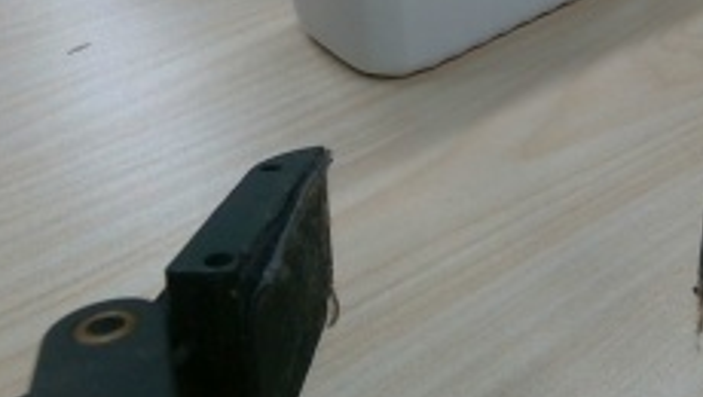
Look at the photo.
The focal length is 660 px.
How far does the spot at (695,129) lie from the point of view of this shot?

17.5 cm

Which one's nearer, the spot at (301,190) or the spot at (145,236)?

the spot at (301,190)

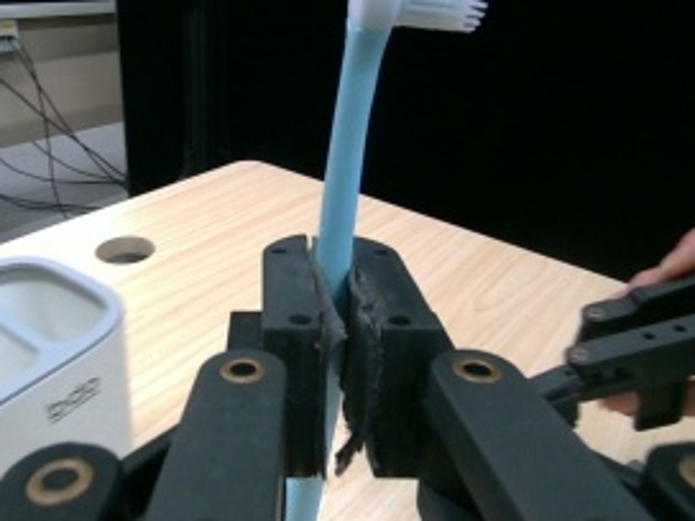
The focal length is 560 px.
How far does the spot at (318,6) lie from the point of view of this shot?

114.6 cm

Which one's nearer, the spot at (318,67) or the spot at (152,312)?

the spot at (152,312)

